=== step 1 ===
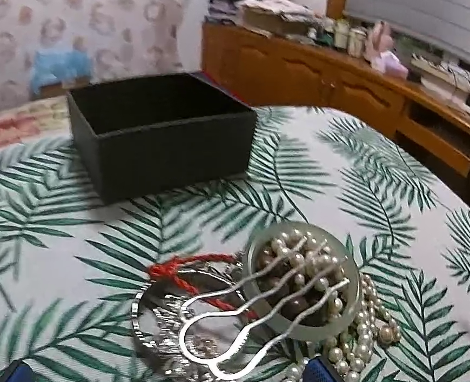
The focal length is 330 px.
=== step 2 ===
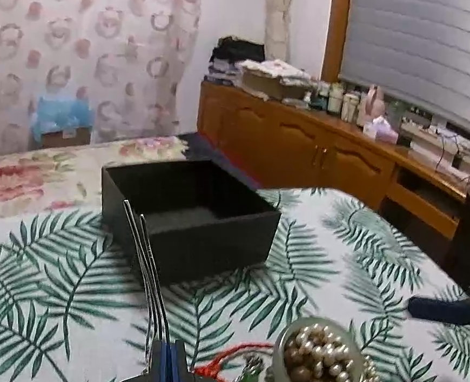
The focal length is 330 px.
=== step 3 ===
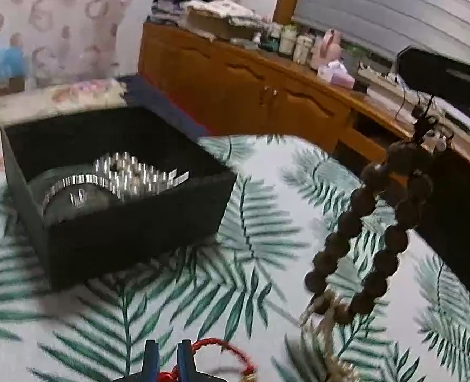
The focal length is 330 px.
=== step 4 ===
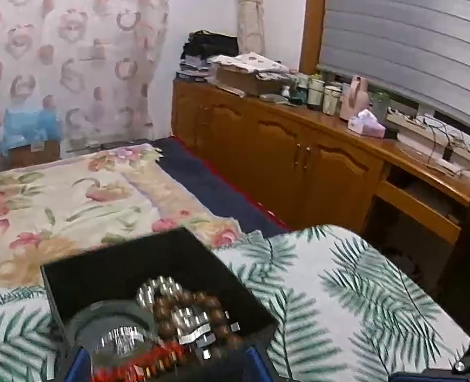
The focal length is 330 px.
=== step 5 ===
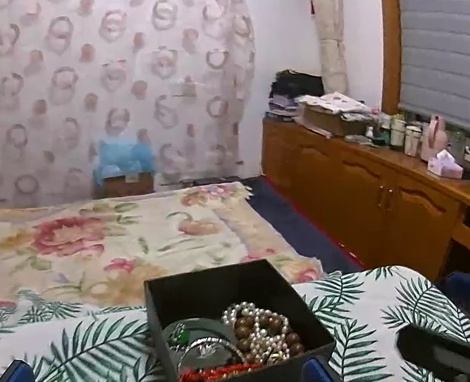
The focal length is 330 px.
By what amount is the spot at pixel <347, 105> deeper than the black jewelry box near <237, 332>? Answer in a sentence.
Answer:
The front-to-back separation from the black jewelry box near <237, 332> back to the spot at pixel <347, 105> is 148.6 cm.
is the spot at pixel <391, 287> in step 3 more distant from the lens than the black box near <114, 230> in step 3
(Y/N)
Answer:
Y
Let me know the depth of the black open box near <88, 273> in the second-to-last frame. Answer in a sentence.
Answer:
Seen from the camera, the black open box near <88, 273> in the second-to-last frame lies at a depth of 23.5 cm.
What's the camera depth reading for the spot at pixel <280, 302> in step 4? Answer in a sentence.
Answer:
The spot at pixel <280, 302> in step 4 sits 30.2 cm from the camera.
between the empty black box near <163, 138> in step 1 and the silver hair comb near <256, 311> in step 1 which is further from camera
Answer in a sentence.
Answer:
Of the empty black box near <163, 138> in step 1 and the silver hair comb near <256, 311> in step 1, the one with the larger depth is the empty black box.
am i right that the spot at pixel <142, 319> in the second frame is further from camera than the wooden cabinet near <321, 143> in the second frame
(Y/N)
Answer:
N
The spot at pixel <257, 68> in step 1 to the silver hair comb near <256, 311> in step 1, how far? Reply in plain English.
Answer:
Straight-line distance, the spot at pixel <257, 68> in step 1 to the silver hair comb near <256, 311> in step 1: 187.3 cm.
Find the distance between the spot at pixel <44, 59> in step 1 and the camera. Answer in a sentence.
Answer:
The range from the camera to the spot at pixel <44, 59> in step 1 is 167.0 cm.
